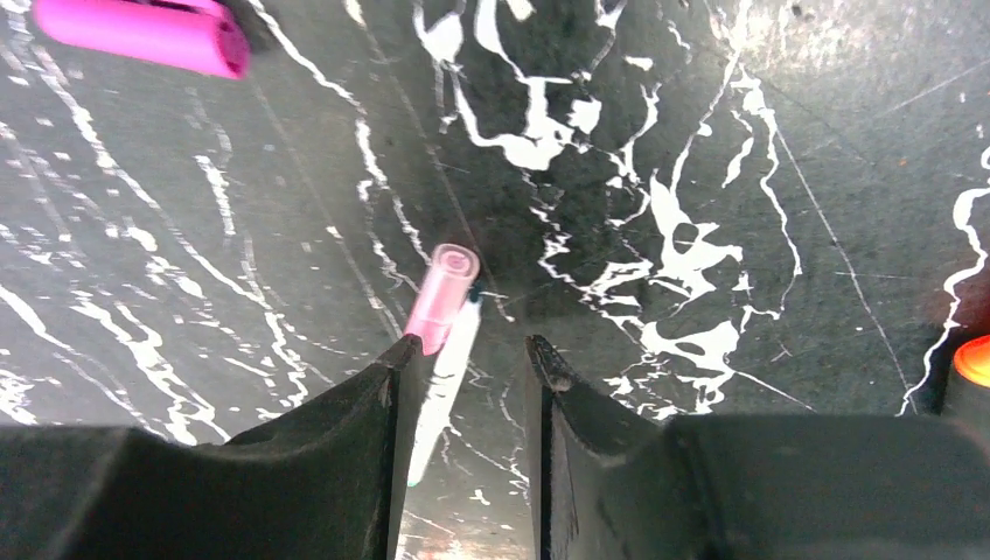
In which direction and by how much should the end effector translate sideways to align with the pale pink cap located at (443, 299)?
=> 0.7 cm to the left
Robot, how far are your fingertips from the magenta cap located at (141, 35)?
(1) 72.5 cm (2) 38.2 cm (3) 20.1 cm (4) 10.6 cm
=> (4)
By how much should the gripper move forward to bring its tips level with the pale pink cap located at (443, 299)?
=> 0.7 cm
